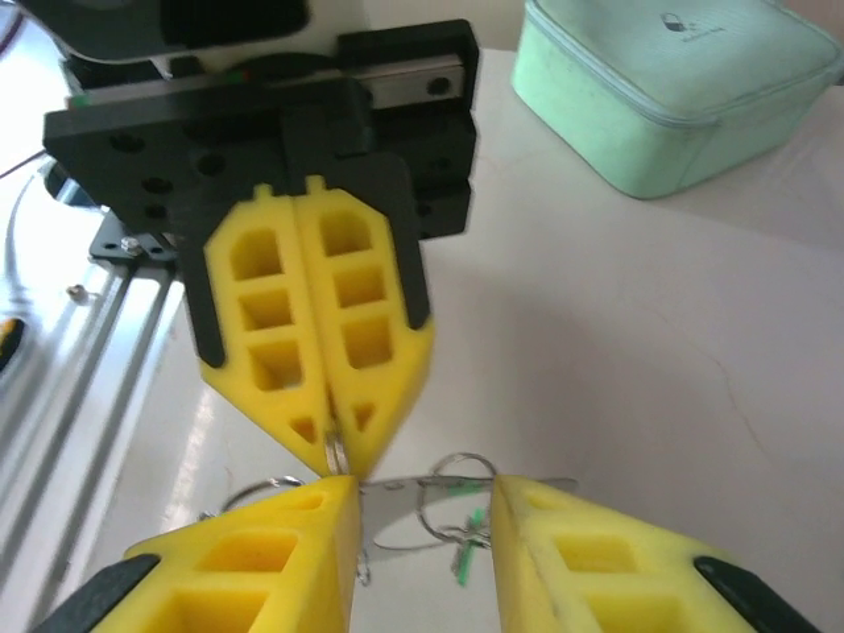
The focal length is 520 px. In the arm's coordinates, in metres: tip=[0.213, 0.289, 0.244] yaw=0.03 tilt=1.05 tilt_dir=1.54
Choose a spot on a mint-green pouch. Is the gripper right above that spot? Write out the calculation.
Mint-green pouch: at (666, 91)
Where the gripper would land: (380, 602)
Error right in the image: about 0.212 m
Error up in the image: about 0.364 m
Image right, in the arm's axes = (cos(yaw), sin(yaw)) = (cos(0.03), sin(0.03)) = (1.000, 0.030)
Image up, in the arm's axes = (-sin(yaw), cos(yaw)) = (-0.030, 1.000)
Move = error right * image right + error up * image up = 0.212 * (1.000, 0.030) + 0.364 * (-0.030, 1.000) = (0.201, 0.370) m
Goal = tip + move = (0.213, 0.289) + (0.201, 0.370) = (0.414, 0.659) m
Distance to move = sqrt(0.201^2 + 0.370^2) = 0.421 m
Lined up (within 0.02 m)? 0.421 >= 0.02, so no
